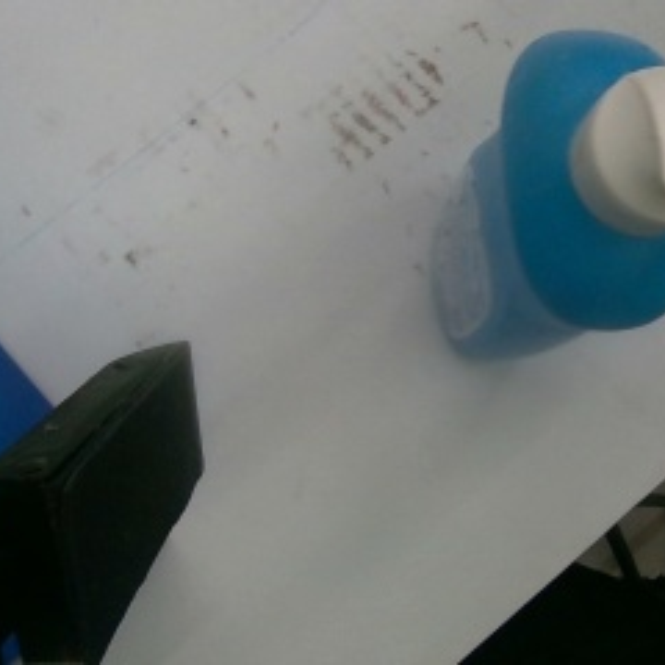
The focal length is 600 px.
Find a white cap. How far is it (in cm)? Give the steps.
Pixel: (655, 139)
Opposite edges: (655, 67), (655, 234)
Size in the image = 234 − 67 = 167 px
True size ≈ 3.2 cm
Distance = focal length × true size ÷ size in the image = 600 × 3.2 ÷ 167 = 11.5 cm
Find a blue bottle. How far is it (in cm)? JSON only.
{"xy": [602, 173], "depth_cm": 11.9}
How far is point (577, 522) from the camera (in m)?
0.301
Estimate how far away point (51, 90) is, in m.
0.301
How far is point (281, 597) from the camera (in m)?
0.291
